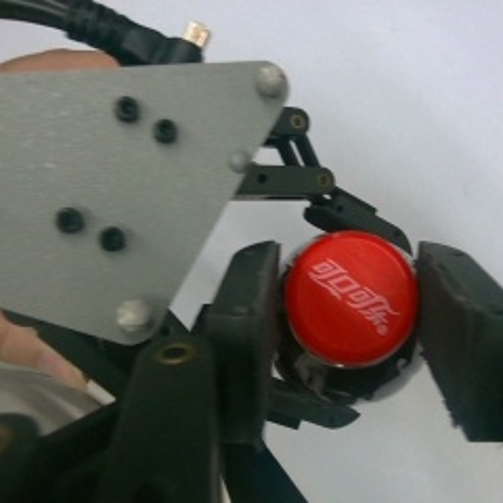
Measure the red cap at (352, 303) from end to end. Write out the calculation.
Real span ≈ 3.0 cm
Edges: (352, 231), (352, 365)
Apparent span = 365 − 231 = 134 px
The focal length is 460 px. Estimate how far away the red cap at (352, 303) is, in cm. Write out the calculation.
Depth = focal length × real span / apparent span = 460 × 3.0 / 134 = 10.3 cm
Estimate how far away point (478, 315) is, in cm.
7.6
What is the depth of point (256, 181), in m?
0.171
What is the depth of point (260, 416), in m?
0.079
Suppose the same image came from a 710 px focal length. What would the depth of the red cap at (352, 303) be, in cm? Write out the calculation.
Depth = focal length × real span / apparent span = 710 × 3.0 / 134 = 15.9 cm
